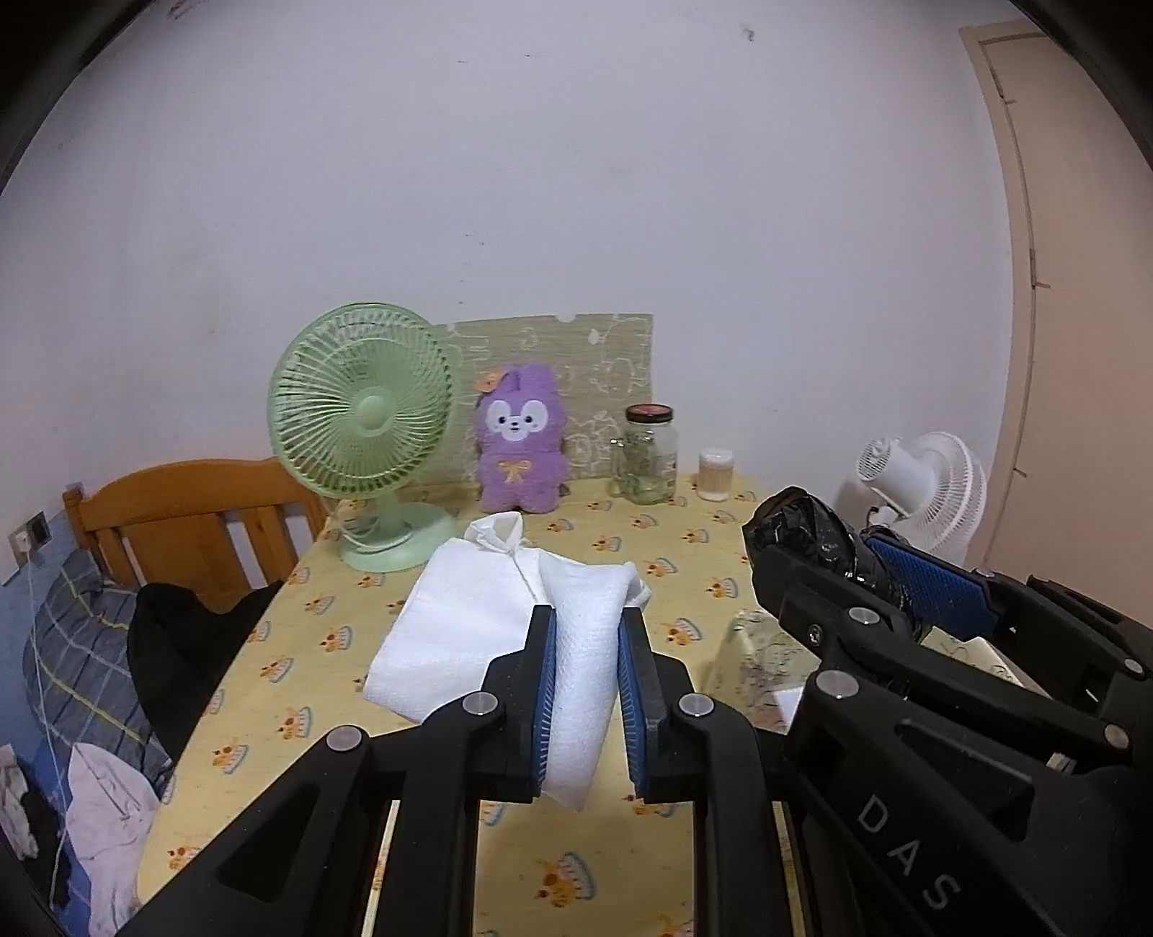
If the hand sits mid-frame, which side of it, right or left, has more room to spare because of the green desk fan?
right
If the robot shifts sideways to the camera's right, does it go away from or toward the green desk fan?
away from
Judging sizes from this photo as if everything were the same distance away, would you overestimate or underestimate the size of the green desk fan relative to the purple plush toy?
overestimate
